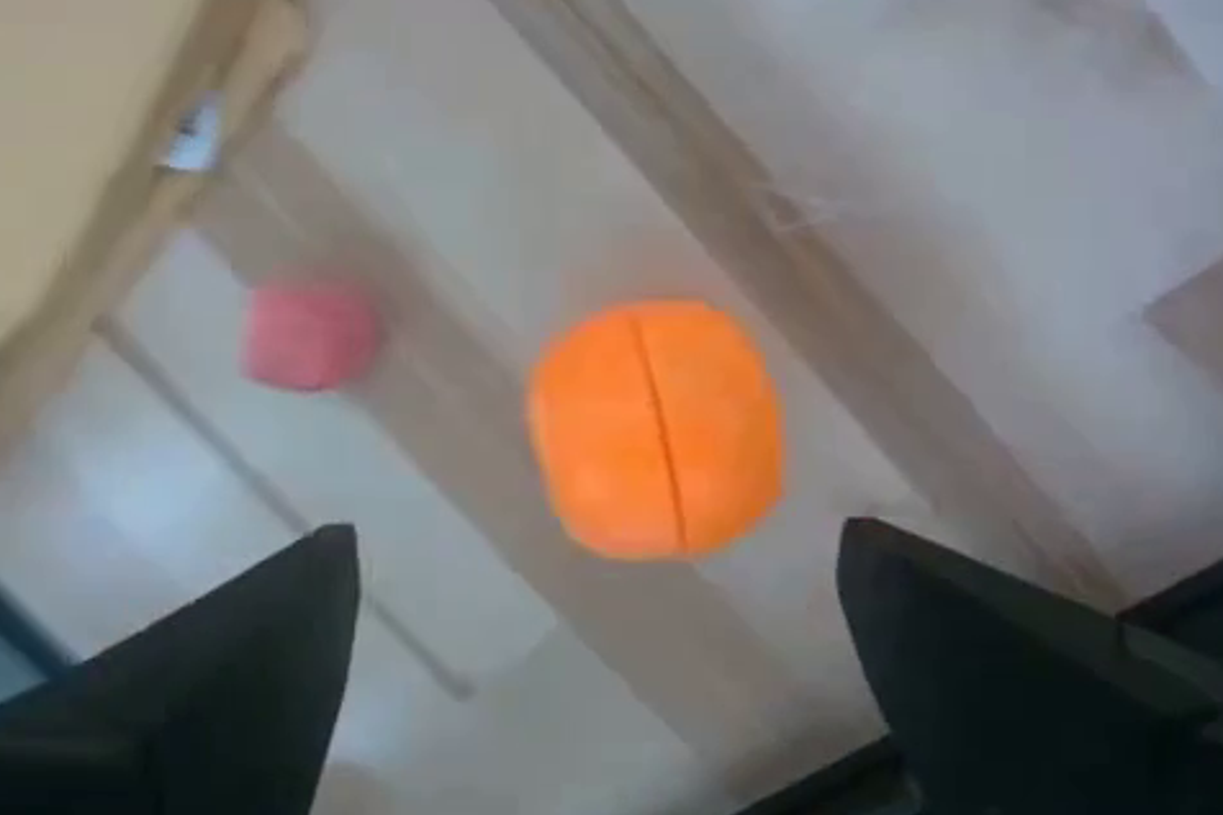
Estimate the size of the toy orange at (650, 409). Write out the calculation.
Real span ≈ 4.8 cm
Opposite edges: (619, 310), (697, 555)
Apparent span = √((697 - 619)² + (555 - 310)²) = 257 px
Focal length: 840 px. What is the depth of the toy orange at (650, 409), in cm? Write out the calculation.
Depth = focal length · real span / apparent span = 840 · 4.8 / 257 = 15.7 cm
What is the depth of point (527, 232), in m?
0.190
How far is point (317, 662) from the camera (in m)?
0.089
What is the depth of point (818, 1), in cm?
16.3
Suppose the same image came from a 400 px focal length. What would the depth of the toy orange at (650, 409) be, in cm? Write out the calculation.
Depth = focal length · real span / apparent span = 400 · 4.8 / 257 = 7.5 cm
